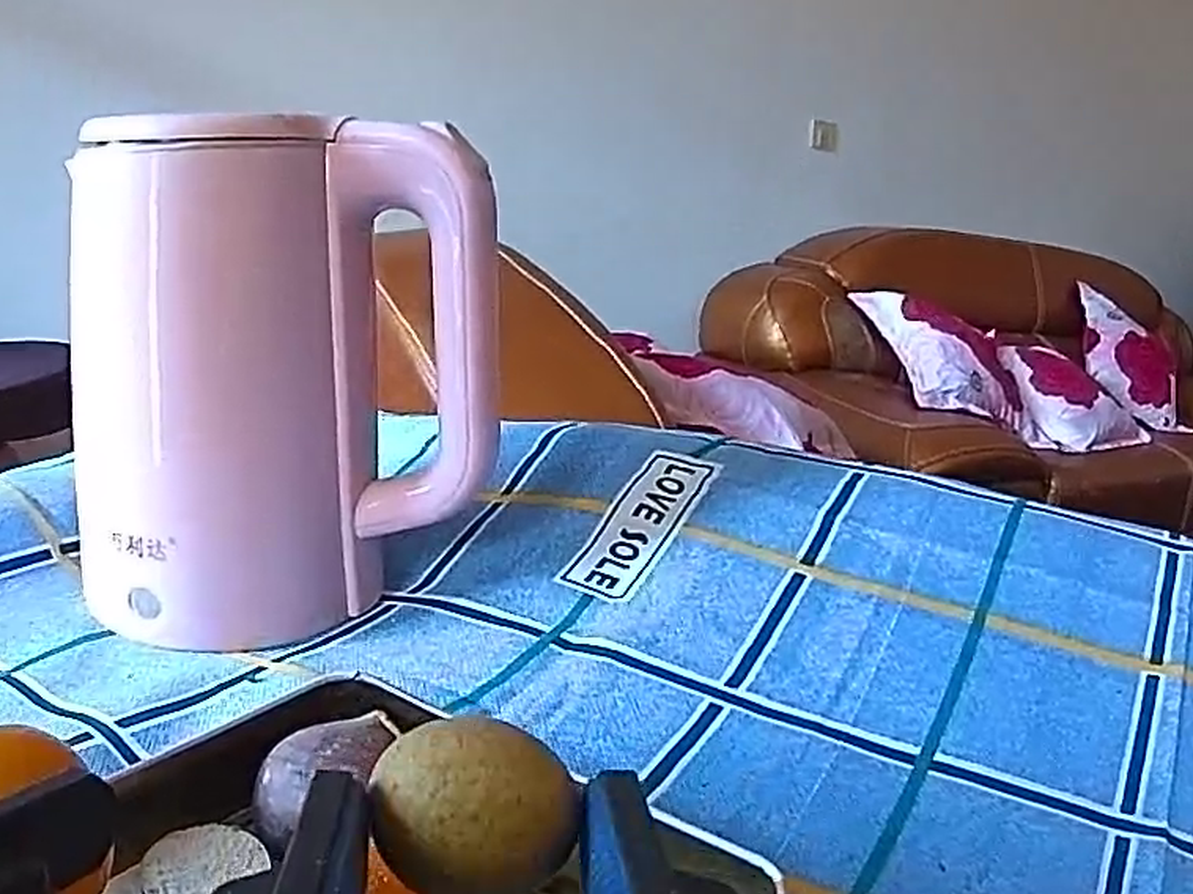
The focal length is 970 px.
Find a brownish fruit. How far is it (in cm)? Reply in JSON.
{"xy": [474, 803], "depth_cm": 11.4}
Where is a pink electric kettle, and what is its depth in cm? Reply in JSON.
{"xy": [221, 243], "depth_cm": 33.8}
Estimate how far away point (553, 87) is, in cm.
221.8
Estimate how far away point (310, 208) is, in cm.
34.4
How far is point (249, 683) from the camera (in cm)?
35.6
